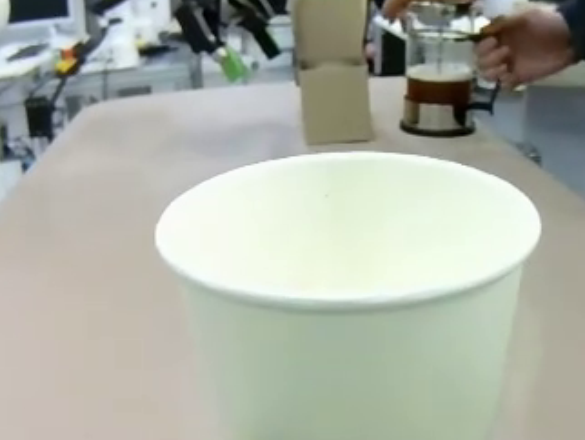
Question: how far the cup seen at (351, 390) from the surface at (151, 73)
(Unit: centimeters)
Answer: 246.6 centimeters

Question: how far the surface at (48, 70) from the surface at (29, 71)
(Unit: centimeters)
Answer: 15.3 centimeters

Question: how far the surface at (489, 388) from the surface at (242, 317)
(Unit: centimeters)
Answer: 6.1 centimeters

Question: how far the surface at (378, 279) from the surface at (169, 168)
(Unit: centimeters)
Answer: 57.8 centimeters

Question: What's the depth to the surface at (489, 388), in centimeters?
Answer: 14.2 centimeters

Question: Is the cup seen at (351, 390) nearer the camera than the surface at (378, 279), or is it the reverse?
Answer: the cup seen at (351, 390)

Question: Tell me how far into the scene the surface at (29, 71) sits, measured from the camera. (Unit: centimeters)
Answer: 234.4 centimeters

